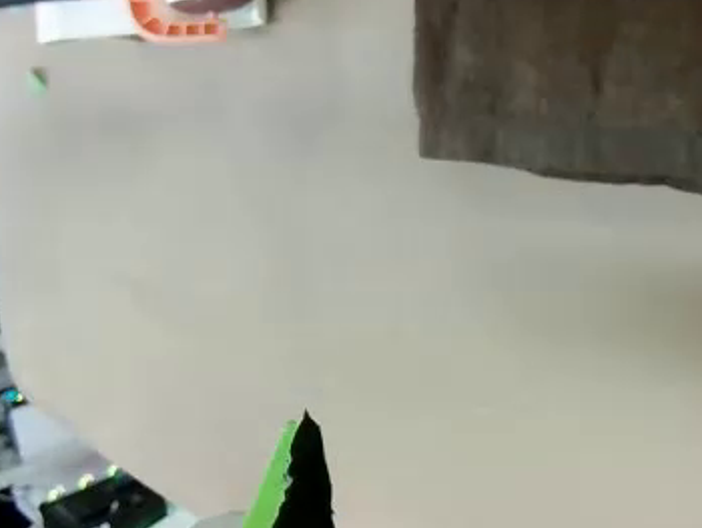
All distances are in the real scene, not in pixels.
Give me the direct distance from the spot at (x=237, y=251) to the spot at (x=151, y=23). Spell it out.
fourteen centimetres

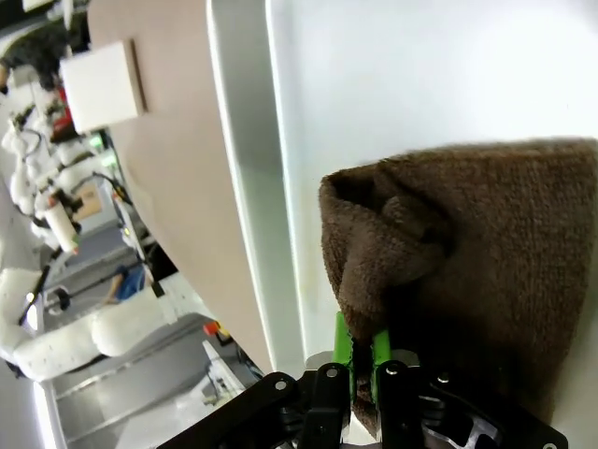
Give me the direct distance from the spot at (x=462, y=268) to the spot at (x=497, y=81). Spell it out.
six centimetres

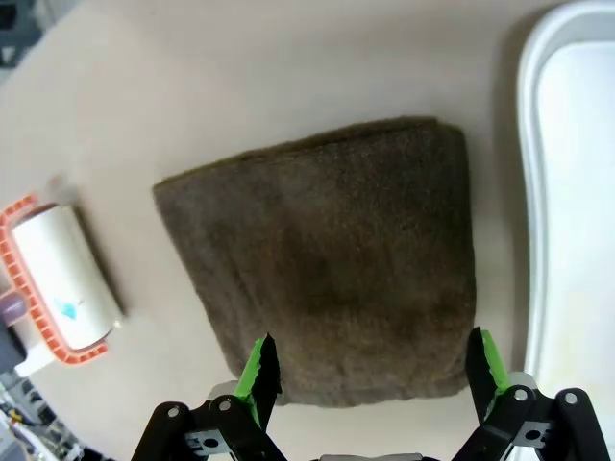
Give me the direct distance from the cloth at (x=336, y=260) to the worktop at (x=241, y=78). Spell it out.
ten centimetres

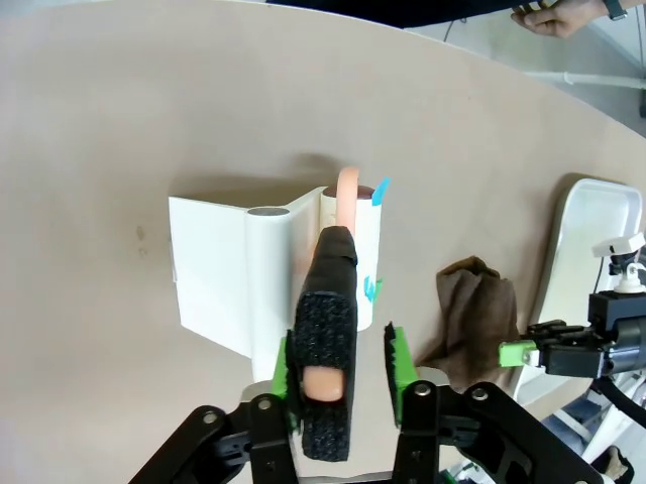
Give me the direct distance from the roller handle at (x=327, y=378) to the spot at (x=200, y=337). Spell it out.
twenty centimetres

